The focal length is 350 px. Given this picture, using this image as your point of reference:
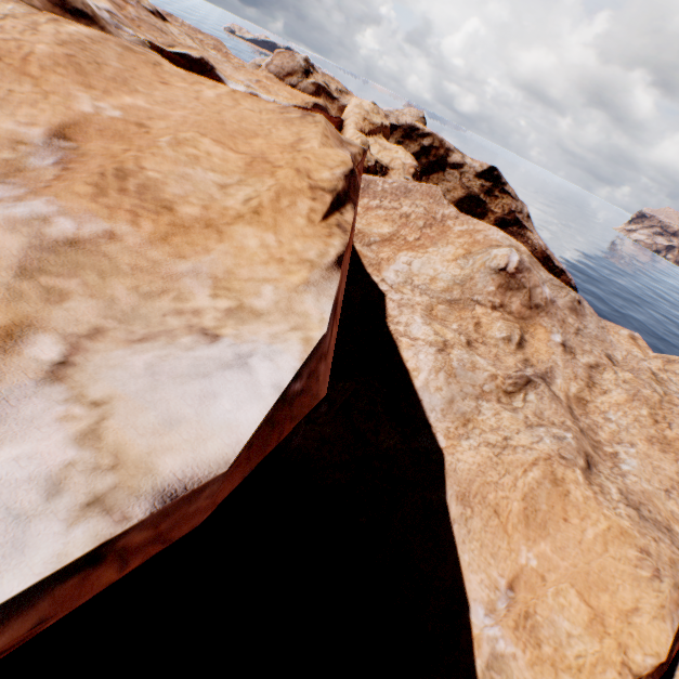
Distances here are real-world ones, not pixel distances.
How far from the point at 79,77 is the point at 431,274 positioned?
18392 millimetres

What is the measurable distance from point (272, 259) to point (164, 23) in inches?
1668

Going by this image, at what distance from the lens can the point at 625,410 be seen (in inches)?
644

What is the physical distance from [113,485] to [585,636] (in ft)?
44.1

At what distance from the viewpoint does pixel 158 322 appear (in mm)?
3591

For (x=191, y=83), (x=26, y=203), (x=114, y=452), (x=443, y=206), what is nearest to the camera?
(x=114, y=452)

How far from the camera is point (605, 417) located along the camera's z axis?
1630 centimetres

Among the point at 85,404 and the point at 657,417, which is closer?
the point at 85,404

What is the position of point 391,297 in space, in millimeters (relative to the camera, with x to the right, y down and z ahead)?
(2984, -2416, 19787)

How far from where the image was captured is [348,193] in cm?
649

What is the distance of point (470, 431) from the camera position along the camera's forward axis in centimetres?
1391

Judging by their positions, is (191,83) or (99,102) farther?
(191,83)

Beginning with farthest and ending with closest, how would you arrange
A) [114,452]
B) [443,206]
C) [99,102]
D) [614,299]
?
1. [614,299]
2. [443,206]
3. [99,102]
4. [114,452]

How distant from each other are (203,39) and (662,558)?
7172 cm

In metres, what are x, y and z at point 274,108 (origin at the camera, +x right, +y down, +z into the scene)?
(-1.46, -5.19, 7.80)

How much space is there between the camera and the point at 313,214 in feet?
18.4

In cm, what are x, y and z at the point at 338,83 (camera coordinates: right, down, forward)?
(-14, -4648, 6306)

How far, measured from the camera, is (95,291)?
3542 millimetres

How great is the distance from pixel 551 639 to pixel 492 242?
20.3 metres

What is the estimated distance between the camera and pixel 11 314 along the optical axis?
3.04 metres

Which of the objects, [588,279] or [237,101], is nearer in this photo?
[237,101]

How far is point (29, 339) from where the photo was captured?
115 inches

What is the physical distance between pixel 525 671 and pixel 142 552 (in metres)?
12.2
